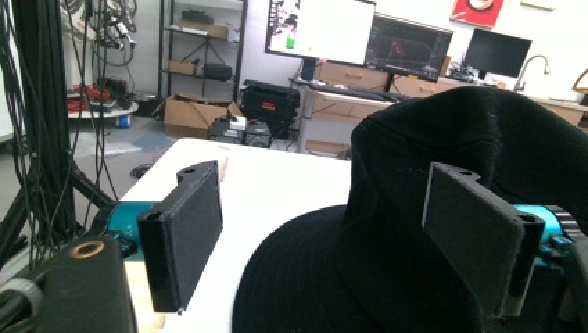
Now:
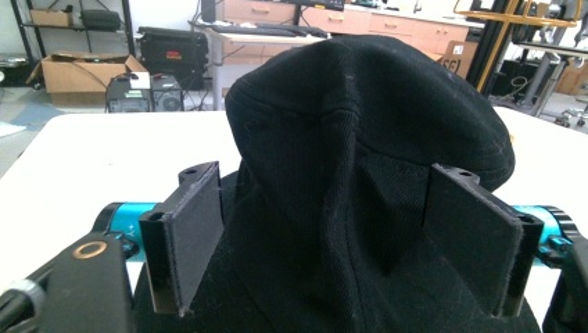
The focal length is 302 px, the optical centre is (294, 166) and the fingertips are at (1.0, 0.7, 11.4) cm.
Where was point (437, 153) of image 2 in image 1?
[573, 203]
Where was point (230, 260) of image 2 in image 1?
[338, 272]
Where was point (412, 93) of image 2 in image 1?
[548, 141]
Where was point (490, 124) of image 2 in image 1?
out of view
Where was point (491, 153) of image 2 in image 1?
out of view
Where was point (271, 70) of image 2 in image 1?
[407, 107]
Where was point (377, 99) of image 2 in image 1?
[513, 142]
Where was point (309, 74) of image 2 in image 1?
[445, 113]
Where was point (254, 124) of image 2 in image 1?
[385, 150]
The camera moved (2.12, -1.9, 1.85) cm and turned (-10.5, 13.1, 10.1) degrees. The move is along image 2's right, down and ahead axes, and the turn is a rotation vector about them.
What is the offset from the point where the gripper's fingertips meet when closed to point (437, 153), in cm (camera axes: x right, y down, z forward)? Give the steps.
Match in image 1: (573, 203)
Lens distortion: small
Corrected for the turn = (573, 203) rotated by (10.5, -13.1, -10.1) degrees = (465, 109)
Disparity in y = 109 - 153 = -44 px
Pixels from centre = 109 - 166 = -57 px
Depth = (focal length * move down - pixels from centre * move ahead) / disparity = (302 * (-1.9) - (-57) * 1.85) / (-44) = (-573.8 - (-105.45)) / (-44) = -468.35 / (-44) = 10.6 cm
Right of the camera = (x - centre x) * depth / focal length = (437 - 294) * 10.6 / 302 = 5.0 cm
Down from the camera = (y - centre y) * depth / focal length = (153 - 166) * 10.6 / 302 = -0.5 cm
From the fingertips = (right, down, depth) - fingertips = (5.0, -0.5, 10.6) - (1.0, 0.7, 11.4) = (4.0, -1.2, -0.8) cm
Between the fingers? maybe
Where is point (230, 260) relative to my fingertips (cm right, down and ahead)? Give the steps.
Match in image 1: (338, 272)
Lens distortion: small
Corrected for the turn = (338, 272) rotated by (10.5, -13.1, -10.1) degrees = (281, 209)
Disparity in x = 281 - 230 = 51 px
Pixels from centre = 281 - 294 = -13 px
Depth = (focal length * move right - pixels from centre * move ahead) / disparity = (302 * 2.12 - (-13) * 1.85) / 51 = (640.24 - (-24.05)) / 51 = 664.29 / 51 = 13.0 cm
Right of the camera = (x - centre x) * depth / focal length = (230 - 294) * 13.0 / 302 = -2.8 cm
Down from the camera = (y - centre y) * depth / focal length = (260 - 166) * 13.0 / 302 = 4.0 cm
From the fingertips = (right, down, depth) - fingertips = (-2.8, 4.0, 13.0) - (1.0, 0.7, 11.4) = (-3.8, 3.3, 1.6) cm
Between the fingers? no
